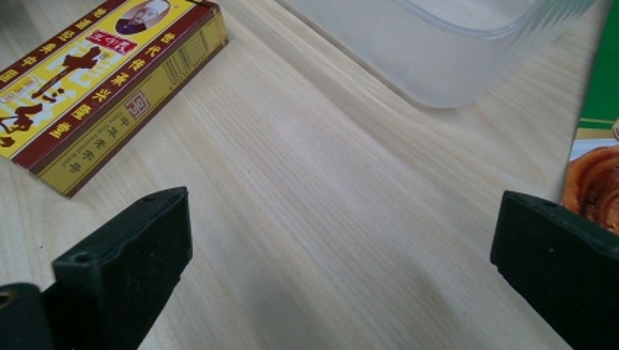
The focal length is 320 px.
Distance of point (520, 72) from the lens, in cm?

17.4

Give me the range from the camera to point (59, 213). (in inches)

5.3

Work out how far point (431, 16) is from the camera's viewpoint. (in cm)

11.7

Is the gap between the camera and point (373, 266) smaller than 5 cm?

no

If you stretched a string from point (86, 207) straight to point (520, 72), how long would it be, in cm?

22.8

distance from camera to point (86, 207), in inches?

5.4

